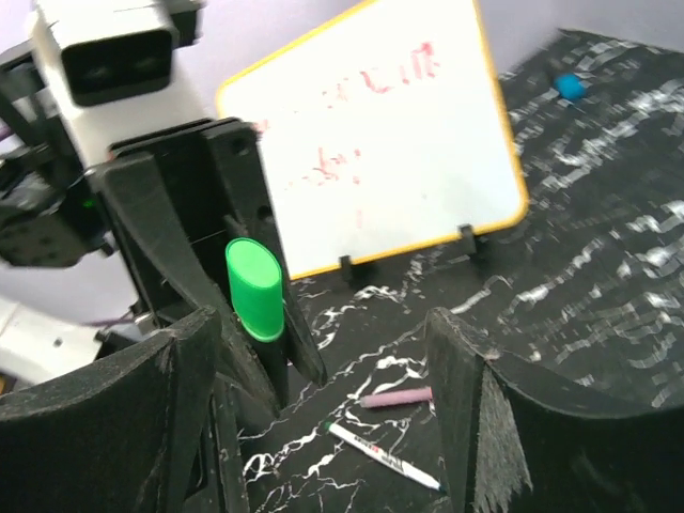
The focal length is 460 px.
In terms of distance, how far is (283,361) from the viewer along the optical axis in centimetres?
19.6

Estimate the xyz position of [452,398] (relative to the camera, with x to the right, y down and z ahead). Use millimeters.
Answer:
(27, 35, 112)

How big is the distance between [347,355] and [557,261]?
0.238 m

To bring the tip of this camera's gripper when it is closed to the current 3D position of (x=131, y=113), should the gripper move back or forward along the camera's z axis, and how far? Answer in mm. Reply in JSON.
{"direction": "forward", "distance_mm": 52}

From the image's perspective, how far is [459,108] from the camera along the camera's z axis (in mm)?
480

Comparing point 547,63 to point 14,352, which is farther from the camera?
point 547,63

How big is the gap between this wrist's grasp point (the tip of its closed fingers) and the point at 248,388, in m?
0.066

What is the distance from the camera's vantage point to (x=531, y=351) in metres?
0.410

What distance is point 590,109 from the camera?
0.586m

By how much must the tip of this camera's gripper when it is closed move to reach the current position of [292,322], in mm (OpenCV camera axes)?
(-15, 9, 52)

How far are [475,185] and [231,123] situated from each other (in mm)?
334

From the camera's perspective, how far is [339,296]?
22.78 inches

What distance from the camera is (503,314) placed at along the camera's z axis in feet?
1.473

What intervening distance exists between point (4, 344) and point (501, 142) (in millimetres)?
507

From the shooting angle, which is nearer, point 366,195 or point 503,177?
point 503,177

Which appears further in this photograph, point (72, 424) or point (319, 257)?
point (319, 257)

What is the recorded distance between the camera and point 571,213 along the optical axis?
0.492m

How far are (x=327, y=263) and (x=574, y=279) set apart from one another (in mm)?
280

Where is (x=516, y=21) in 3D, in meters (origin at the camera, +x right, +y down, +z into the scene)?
(0.286, -0.383, 0.754)

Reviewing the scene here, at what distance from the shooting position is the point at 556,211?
1.650 feet

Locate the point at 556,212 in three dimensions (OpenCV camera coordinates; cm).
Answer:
(23.4, -4.8, 50.3)

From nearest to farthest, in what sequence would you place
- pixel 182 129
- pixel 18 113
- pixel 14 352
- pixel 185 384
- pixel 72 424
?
pixel 72 424, pixel 185 384, pixel 182 129, pixel 18 113, pixel 14 352

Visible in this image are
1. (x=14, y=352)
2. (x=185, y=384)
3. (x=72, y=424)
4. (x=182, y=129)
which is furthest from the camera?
(x=14, y=352)

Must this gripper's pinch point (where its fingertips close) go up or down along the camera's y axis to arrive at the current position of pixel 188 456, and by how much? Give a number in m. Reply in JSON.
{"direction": "down", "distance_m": 0.032}

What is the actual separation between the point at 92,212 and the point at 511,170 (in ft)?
1.232

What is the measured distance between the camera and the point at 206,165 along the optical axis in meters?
0.210

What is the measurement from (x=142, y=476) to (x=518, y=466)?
0.070m
